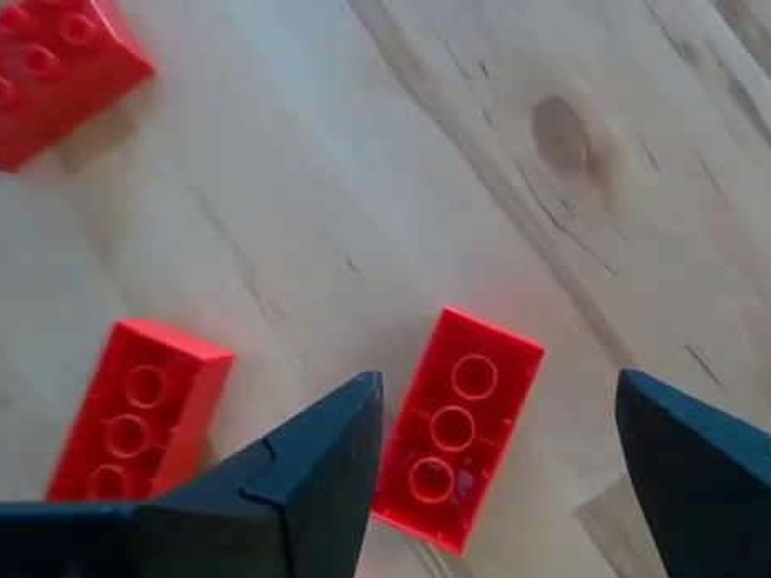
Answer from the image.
Input: Work out how far left or right the red studded plastic brick at (133, 447) is from the claw.
Output: 109mm to the left
Input: Work out how far left or right the red block at (481, 362) is from the claw.
Output: 4mm to the left
Input: Measured only along the gripper's pointing direction, how far away from the fingertips is the red block at (481, 362)?
Output: about 42mm
Input: In the eye-in-hand camera, how far vertically is the red studded plastic brick at (133, 447) from the gripper's approach line?
Output: 43mm down
